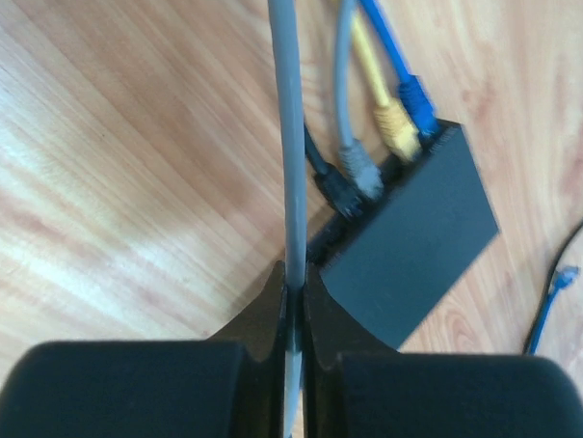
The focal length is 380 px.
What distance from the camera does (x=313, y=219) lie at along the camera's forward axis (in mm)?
197

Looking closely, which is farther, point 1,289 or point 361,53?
point 361,53

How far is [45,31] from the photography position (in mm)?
117

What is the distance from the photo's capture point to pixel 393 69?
0.612 ft

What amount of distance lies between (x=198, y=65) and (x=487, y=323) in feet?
1.108

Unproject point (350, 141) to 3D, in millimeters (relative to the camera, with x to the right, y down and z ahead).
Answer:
(27, -35, 170)

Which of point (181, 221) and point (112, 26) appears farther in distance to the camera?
point (181, 221)

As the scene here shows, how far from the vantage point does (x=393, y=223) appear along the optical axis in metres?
0.191

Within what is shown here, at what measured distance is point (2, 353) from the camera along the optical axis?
0.145 m

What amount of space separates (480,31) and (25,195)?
0.761ft

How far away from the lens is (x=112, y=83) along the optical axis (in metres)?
0.131

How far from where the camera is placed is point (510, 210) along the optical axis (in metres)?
0.292

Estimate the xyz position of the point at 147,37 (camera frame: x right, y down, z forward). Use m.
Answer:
(-0.050, -0.063, 0.131)

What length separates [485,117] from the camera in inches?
9.25

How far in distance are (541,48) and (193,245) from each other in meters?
0.247

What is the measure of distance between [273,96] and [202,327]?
4.54 inches

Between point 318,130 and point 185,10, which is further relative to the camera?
point 318,130

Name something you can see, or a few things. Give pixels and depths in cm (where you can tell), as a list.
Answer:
- gray cable [284,134]
- yellow plug [396,132]: 18.0 cm
- black plug [342,194]: 17.8 cm
- blue plug [417,97]: 17.9 cm
- switch [412,250]: 20.7 cm
- gray plug [364,173]: 18.0 cm
